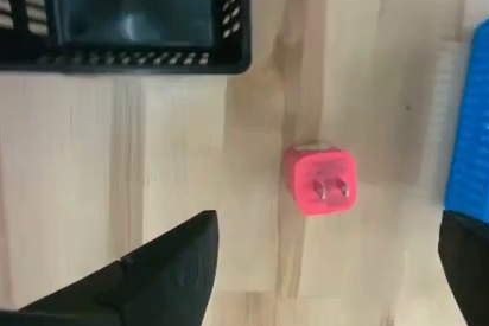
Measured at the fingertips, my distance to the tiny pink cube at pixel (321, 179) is 100 mm.
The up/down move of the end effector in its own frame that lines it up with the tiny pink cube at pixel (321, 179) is 25 mm down.
